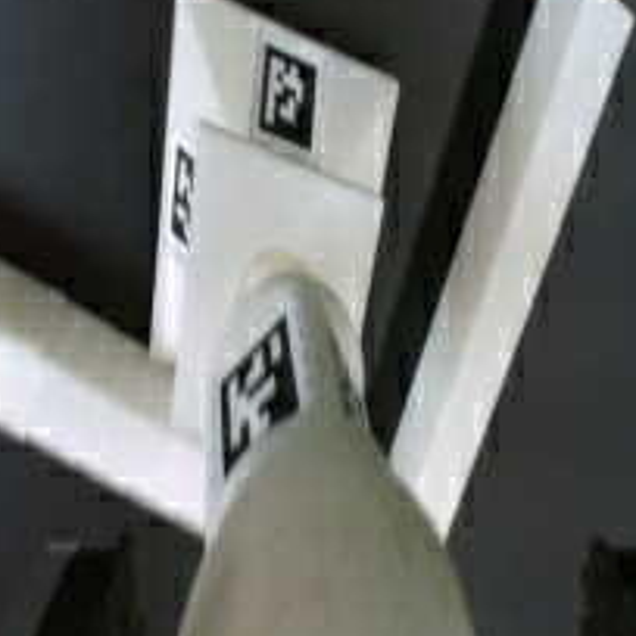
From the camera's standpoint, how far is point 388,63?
0.202m

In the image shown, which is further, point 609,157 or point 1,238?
point 609,157

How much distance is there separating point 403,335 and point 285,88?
0.294 feet

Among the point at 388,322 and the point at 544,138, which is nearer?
the point at 544,138

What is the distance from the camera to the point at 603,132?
0.724ft

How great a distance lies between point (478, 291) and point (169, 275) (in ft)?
0.409

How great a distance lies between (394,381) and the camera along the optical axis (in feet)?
0.773

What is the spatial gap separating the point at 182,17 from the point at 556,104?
0.452 ft

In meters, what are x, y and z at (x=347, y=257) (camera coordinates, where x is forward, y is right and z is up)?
(0.158, 0.010, 0.011)

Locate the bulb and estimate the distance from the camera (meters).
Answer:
(319, 509), 0.087 meters

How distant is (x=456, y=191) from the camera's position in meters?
0.218

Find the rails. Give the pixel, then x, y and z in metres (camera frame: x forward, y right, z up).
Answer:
(512, 260), at (0.195, 0.078, 0.013)

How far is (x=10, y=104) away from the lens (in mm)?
189

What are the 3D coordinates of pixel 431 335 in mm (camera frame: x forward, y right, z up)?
(230, 53, -5)

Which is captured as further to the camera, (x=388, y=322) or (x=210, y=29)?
(x=388, y=322)

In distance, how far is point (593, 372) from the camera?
0.816ft

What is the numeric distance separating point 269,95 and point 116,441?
9.4 cm

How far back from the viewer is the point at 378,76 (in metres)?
0.179

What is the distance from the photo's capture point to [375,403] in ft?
0.779
